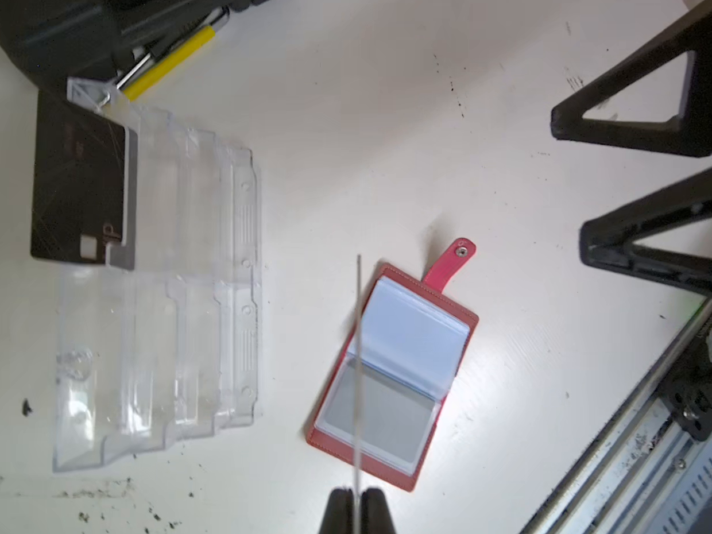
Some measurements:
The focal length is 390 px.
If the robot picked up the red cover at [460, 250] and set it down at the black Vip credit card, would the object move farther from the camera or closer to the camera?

closer

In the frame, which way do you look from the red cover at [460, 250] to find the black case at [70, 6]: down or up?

up

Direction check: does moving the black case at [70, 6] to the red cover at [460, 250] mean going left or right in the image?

right

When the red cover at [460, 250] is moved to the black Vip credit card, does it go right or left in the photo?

left

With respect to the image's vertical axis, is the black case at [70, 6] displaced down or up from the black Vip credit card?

up

